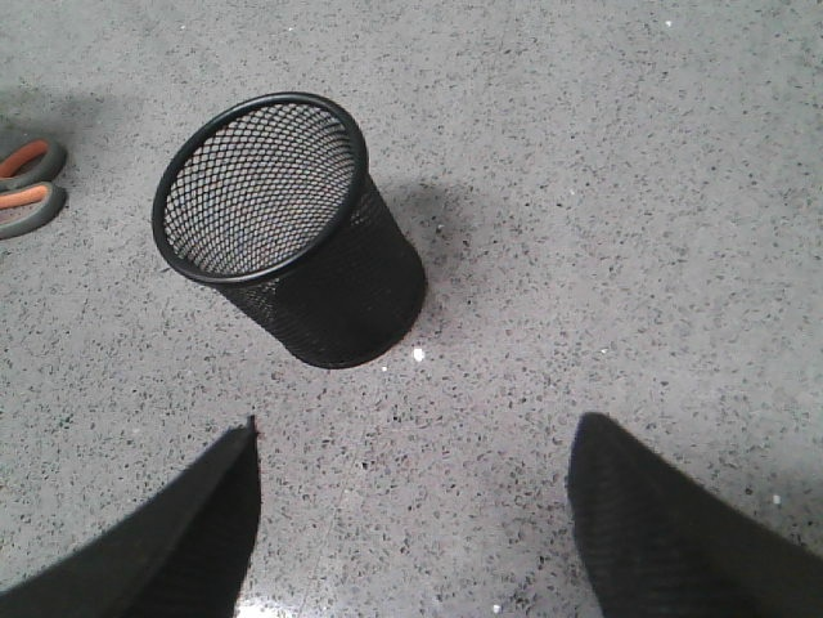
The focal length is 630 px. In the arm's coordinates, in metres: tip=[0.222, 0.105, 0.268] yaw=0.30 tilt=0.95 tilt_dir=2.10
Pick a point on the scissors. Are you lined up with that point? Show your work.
Scissors: pixel (32, 161)
Spot straight below the gripper: (541, 576)
Error right in the image: about -0.315 m
Error up in the image: about 0.288 m
Image right, in the arm's axes = (cos(yaw), sin(yaw)) = (cos(0.30), sin(0.30)) = (0.955, 0.296)
Image up, in the arm's axes = (-sin(yaw), cos(yaw)) = (-0.296, 0.955)
Move = error right * image right + error up * image up = -0.315 * (0.955, 0.296) + 0.288 * (-0.296, 0.955) = (-0.386, 0.182) m
New position = tip + move = (0.222, 0.105) + (-0.386, 0.182) = (-0.164, 0.287) m
Distance to move = sqrt((-0.386)^2 + 0.182^2) = 0.427 m
Lined up (within 0.02 m)? 0.427 >= 0.02, so no
